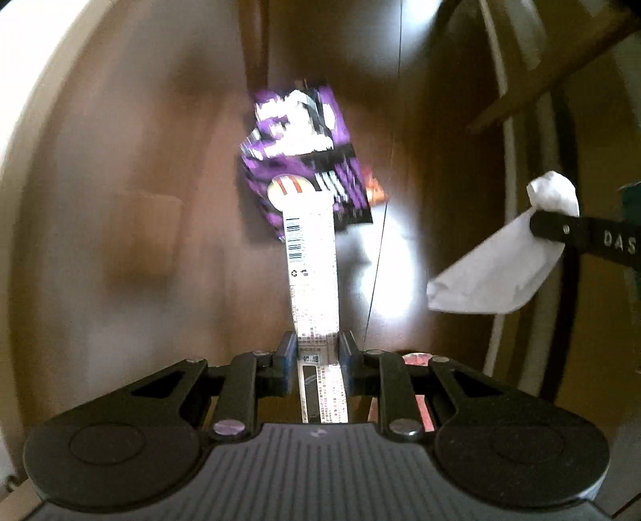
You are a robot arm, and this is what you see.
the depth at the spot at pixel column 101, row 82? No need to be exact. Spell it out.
thirty-three centimetres
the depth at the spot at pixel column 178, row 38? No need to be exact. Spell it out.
thirty-four centimetres
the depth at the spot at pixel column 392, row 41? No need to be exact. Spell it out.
thirty-nine centimetres
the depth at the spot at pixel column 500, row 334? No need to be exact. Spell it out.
forty-three centimetres
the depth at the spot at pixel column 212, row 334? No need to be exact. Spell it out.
thirty-seven centimetres
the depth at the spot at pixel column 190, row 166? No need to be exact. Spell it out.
thirty-six centimetres
